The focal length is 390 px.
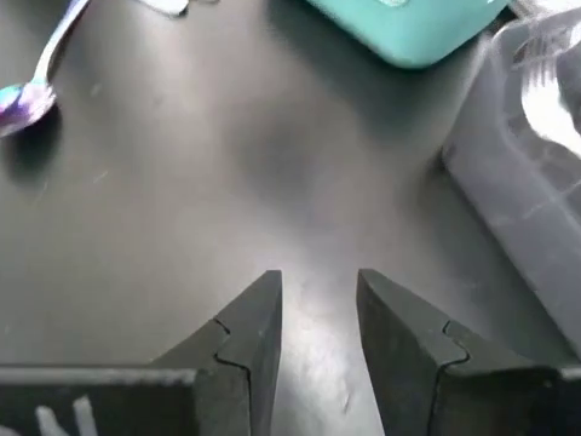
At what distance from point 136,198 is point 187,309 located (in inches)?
3.03

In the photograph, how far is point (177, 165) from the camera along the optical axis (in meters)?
0.247

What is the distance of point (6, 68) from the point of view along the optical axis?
0.271 m

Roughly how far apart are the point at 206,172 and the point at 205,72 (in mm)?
88

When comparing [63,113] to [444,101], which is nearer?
[63,113]

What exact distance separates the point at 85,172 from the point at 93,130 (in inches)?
1.30

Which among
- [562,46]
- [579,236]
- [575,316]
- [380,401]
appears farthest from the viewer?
[562,46]

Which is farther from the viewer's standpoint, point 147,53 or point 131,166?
point 147,53

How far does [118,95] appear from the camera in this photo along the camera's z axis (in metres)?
0.269

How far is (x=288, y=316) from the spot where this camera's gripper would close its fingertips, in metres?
0.106

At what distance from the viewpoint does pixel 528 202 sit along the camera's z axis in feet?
0.657

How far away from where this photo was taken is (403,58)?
0.280 m

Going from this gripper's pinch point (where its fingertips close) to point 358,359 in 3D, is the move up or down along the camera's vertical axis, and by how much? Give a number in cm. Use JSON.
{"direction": "down", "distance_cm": 5.4}

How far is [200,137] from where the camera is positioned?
10.18 inches

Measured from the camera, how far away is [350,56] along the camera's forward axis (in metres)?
0.304

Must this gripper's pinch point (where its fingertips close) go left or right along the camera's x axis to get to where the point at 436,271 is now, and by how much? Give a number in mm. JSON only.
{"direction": "right", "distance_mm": 76}

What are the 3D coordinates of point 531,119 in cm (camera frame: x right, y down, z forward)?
(12.9, -5.3, 21.0)

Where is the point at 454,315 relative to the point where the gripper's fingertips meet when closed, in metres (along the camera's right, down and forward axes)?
(0.082, 0.035, 0.107)

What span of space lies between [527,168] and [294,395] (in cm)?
15.9

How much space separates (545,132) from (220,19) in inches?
9.63

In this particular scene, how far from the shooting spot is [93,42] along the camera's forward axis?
29.0cm

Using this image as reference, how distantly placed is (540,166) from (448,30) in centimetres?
11.1

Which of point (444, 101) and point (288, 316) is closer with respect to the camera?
point (288, 316)

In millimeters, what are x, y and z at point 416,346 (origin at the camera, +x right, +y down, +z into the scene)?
(21, 22, 67)

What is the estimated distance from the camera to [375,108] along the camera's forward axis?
28.2cm

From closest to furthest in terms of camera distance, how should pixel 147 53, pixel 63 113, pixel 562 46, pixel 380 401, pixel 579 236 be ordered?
pixel 380 401
pixel 579 236
pixel 562 46
pixel 63 113
pixel 147 53

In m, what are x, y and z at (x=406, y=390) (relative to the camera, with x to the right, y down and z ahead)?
(0.021, 0.032, 0.073)
